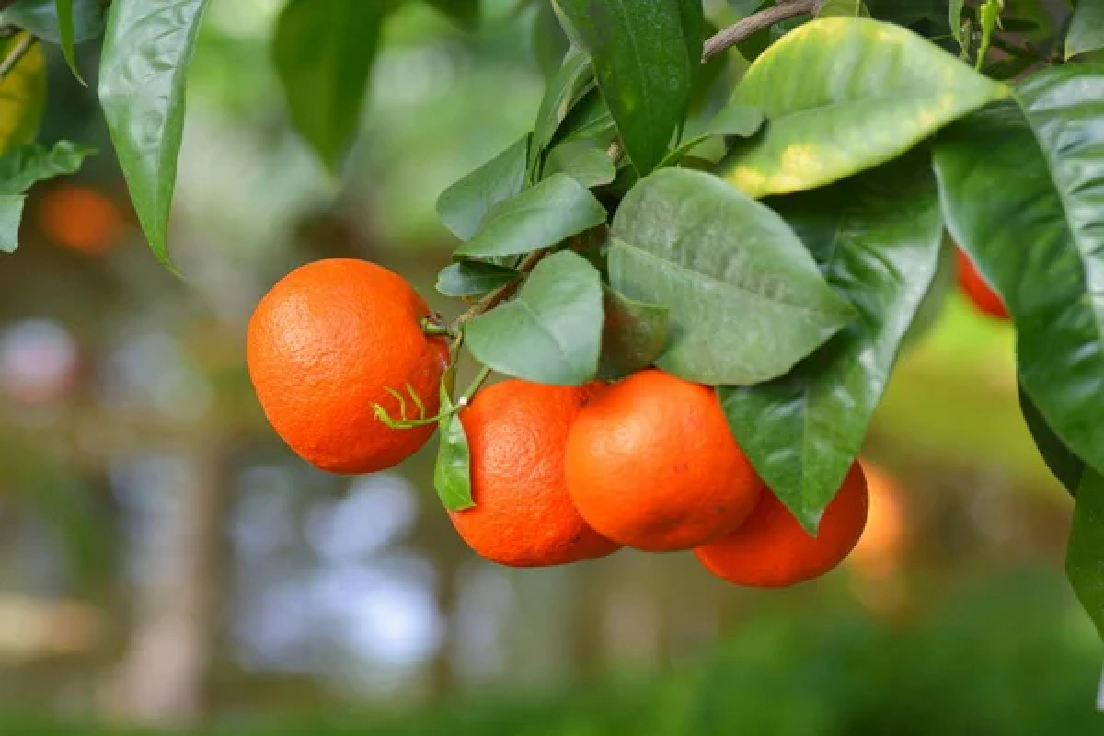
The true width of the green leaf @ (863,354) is 2 inches.
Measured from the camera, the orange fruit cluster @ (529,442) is 22 inches away.
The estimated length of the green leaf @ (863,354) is 4 inches.
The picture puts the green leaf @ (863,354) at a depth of 20 inches.
